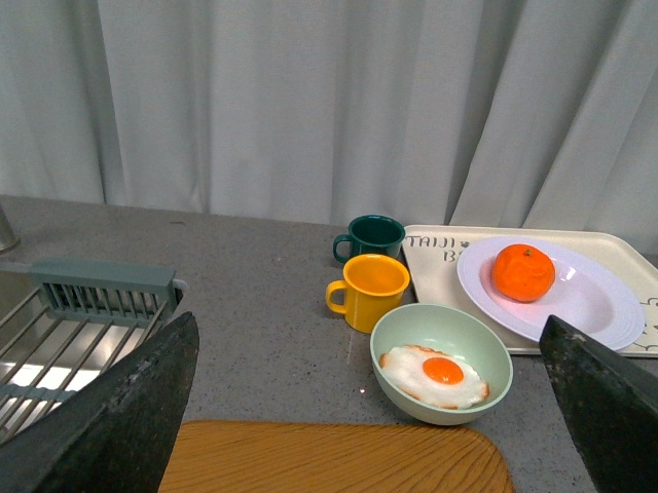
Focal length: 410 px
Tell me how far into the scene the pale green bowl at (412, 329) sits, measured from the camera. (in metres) 0.448
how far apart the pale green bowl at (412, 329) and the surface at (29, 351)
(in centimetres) 46.6
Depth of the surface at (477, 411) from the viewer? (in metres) 0.339
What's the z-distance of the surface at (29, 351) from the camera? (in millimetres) 502
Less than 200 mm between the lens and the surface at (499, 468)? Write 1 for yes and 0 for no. 0
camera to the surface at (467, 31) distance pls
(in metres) 0.517
